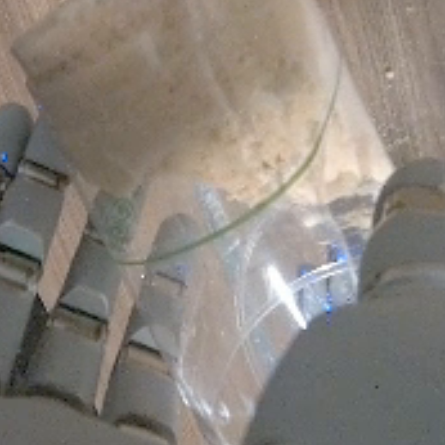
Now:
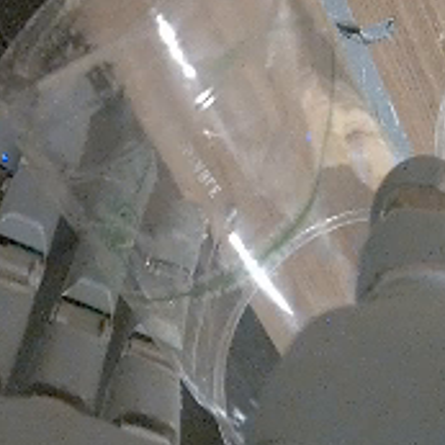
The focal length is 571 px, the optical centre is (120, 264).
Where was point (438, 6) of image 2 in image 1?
hidden
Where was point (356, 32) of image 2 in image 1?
hidden
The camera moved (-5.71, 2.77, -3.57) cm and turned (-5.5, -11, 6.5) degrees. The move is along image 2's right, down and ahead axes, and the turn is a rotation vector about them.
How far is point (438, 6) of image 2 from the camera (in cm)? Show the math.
In image 1: hidden, so can't triangulate
Depth ≈ 38.0 cm
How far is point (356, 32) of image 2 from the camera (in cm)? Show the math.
In image 1: hidden, so can't triangulate
Depth ≈ 42.6 cm
